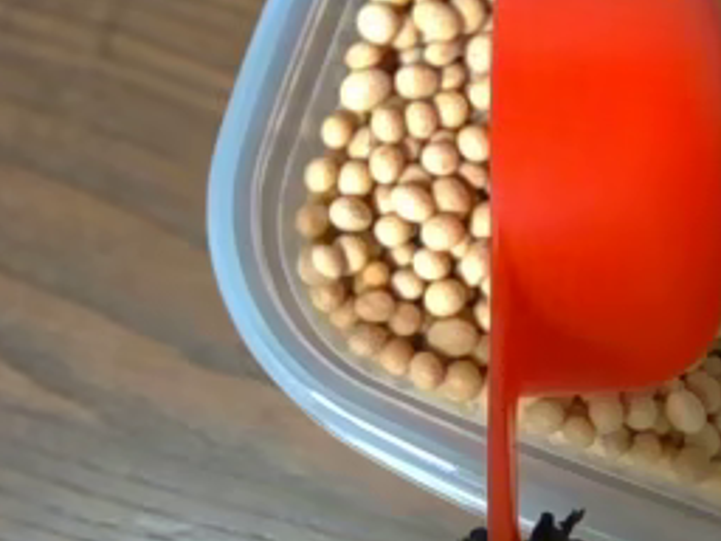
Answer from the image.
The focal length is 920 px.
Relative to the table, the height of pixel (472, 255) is 0.05m.
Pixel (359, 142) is 0.06m above the table.
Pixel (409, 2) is 0.06m above the table.
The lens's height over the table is 0.21m.
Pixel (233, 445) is 0.00m above the table.
